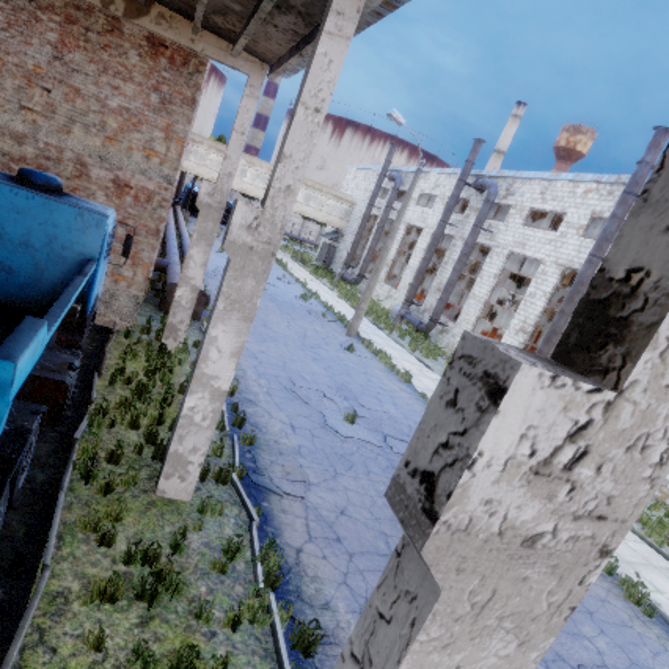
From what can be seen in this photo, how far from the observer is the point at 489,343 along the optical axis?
162cm

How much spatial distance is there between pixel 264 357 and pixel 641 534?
12.2 m

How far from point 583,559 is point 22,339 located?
4.13 m

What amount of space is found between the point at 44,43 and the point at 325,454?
39.1 ft

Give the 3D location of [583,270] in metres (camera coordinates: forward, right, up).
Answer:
(24.08, 10.88, 2.71)

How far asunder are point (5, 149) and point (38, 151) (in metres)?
0.77

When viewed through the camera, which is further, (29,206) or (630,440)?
(29,206)

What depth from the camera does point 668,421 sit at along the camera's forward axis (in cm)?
171

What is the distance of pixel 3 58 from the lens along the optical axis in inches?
456

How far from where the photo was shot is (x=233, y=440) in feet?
34.6

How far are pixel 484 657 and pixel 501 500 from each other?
72cm

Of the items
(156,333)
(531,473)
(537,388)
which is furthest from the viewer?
(156,333)

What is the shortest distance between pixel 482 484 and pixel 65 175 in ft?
46.6

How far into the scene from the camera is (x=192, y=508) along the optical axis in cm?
795

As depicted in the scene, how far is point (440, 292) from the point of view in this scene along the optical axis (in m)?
35.8

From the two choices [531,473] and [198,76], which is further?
[198,76]

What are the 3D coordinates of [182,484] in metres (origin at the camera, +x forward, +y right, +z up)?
(7.95, -2.53, -2.50)

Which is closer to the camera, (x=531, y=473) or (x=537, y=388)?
(x=537, y=388)

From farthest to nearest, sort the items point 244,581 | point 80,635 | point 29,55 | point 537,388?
point 29,55
point 244,581
point 80,635
point 537,388

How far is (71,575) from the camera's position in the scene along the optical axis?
5.73 meters

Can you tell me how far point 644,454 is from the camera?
1.73 m

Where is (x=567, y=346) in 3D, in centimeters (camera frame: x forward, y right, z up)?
(182, 78, -5)

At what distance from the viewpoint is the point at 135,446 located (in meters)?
8.73
